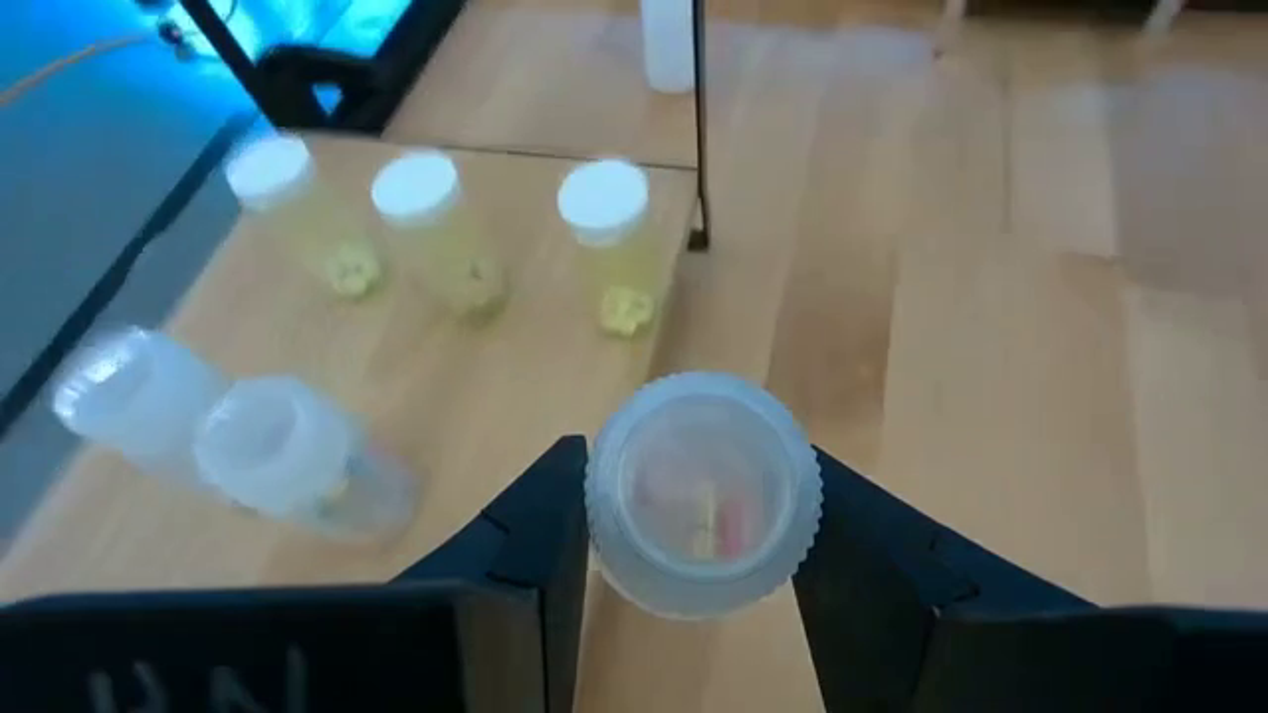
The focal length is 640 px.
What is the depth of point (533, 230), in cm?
25.9
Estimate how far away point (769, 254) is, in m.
0.301
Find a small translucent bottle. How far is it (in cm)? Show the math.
Position in the image: (270, 171)
Edge pixels: (250, 142), (359, 295)
Size in pixels = sqrt((359 - 250)^2 + (295 - 142)^2) = 188 px
Actual size ≈ 6.4 cm
Depth = focal length * actual size / size in pixels = 640 * 6.4 / 188 = 21.8 cm
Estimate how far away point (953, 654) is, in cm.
5.4
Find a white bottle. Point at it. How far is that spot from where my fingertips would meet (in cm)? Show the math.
Where the fingertips would meet: pixel (699, 474), depth ≈ 11.0 cm
White bottle: pixel (139, 387), depth ≈ 17.0 cm
Ahead = object depth - fingertip depth = 17.0 - 11.0 = 6.0 cm
Right of the fingertips ≈ -14.4 cm
Down from the fingertips ≈ -1.3 cm
Total distance = sqrt(ahead^2 + right^2 + down^2) = sqrt(6.0^2 + (-14.4)^2 + (-1.3)^2) = 15.7 cm
